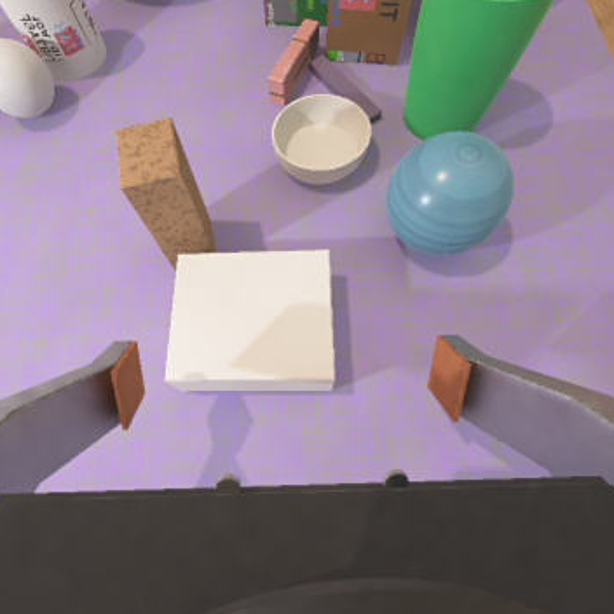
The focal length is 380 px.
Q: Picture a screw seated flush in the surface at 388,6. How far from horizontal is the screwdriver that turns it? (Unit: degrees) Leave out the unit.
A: 0
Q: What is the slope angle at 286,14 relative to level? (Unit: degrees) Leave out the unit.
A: 90
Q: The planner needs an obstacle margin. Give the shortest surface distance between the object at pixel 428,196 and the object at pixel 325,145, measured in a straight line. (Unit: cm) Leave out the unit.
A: 2.5
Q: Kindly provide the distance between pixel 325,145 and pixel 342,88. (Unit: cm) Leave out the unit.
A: 4.6
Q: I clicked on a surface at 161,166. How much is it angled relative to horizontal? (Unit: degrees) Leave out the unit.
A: 1
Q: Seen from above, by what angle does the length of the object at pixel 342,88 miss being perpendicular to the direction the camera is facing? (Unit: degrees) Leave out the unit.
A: 55
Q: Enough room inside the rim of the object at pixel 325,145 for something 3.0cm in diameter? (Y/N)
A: Y
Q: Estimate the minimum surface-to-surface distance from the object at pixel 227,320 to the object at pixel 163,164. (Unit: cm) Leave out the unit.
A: 0.4
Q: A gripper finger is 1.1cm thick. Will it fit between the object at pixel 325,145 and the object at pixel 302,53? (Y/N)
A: Y
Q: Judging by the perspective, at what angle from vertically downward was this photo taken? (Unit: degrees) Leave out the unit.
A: 23
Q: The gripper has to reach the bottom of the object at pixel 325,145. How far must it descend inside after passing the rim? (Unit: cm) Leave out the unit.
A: 1.6
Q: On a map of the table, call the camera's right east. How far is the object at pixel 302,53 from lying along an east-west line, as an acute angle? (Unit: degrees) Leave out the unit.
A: 67
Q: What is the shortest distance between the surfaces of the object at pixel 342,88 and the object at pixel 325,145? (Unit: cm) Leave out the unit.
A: 1.1
